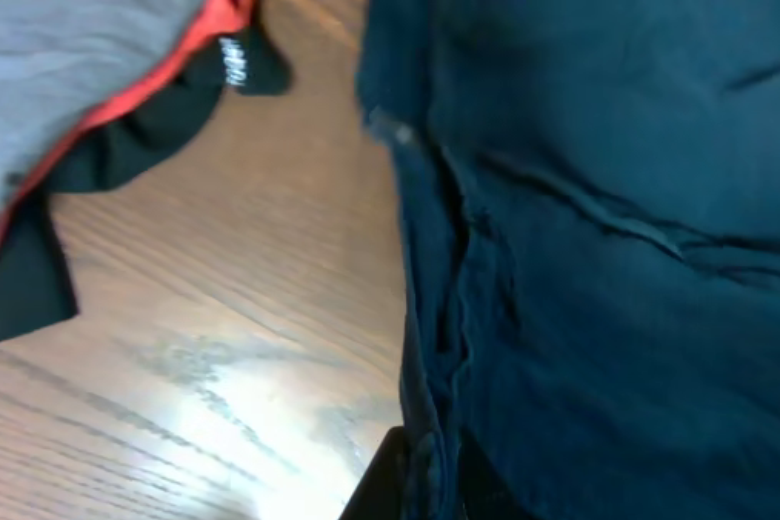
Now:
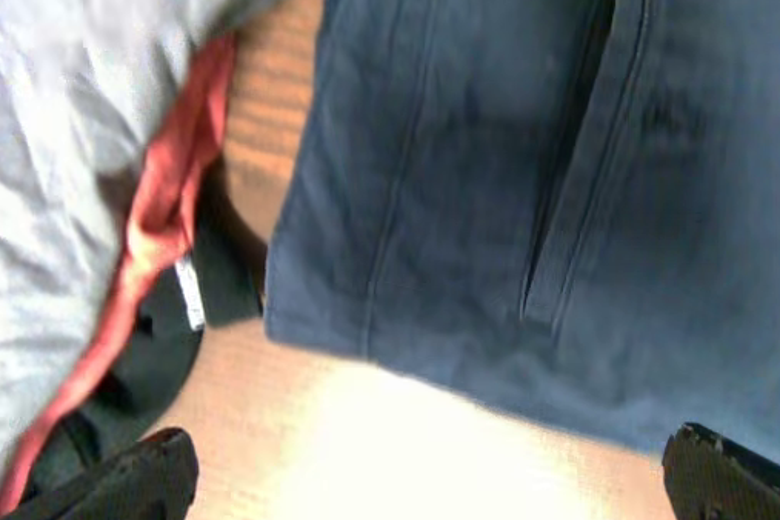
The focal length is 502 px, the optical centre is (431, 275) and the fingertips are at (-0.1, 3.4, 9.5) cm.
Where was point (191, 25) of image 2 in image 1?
out of view
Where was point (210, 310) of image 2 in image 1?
[249, 75]
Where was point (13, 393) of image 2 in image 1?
[97, 72]
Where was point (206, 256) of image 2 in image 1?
[253, 42]
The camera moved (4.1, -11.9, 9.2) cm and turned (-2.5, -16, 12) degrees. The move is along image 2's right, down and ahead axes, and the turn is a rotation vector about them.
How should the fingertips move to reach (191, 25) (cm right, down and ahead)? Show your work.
Same point in image 1: out of view, so can't triangulate
Depth ≈ 16.9 cm
Right of the camera = (x - centre x) × depth / focal length = (191 - 431) × 16.9 / 502 = -8.1 cm
Down from the camera = (y - centre y) × depth / focal length = (25 - 275) × 16.9 / 502 = -8.4 cm
Offset = (right, down, depth) - fingertips = (-8.1, -8.4, 16.9) - (-0.1, 3.4, 9.5) = (-8.0, -11.8, 7.4) cm
Is that point where the fingertips would close? no
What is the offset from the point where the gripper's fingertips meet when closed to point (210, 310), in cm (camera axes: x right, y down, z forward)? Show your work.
Same point in image 1: (249, 75)
Lens distortion: small
Corrected for the turn = (249, 75) rotated by (2.5, 16, -12) degrees = (357, 90)
Shift in y = 90 - 310 = -220 px
Pixels from centre = 90 - 275 = -185 px
Depth = (focal length × move down - pixels from centre × move ahead) / shift = (502 × (-11.9) - (-185) × 9.2) / (-220) = (-5973.8 - (-1702)) / (-220) = -4271.8 / (-220) = 19.4 cm
Right of the camera = (x - centre x) × depth / focal length = (210 - 431) × 19.4 / 502 = -8.5 cm
Down from the camera = (y - centre y) × depth / focal length = (310 - 275) × 19.4 / 502 = 1.4 cm
Offset = (right, down, depth) - fingertips = (-8.5, 1.4, 19.4) - (-0.1, 3.4, 9.5) = (-8.4, -2.0, 9.9) cm
Is that point where the fingertips would close? no
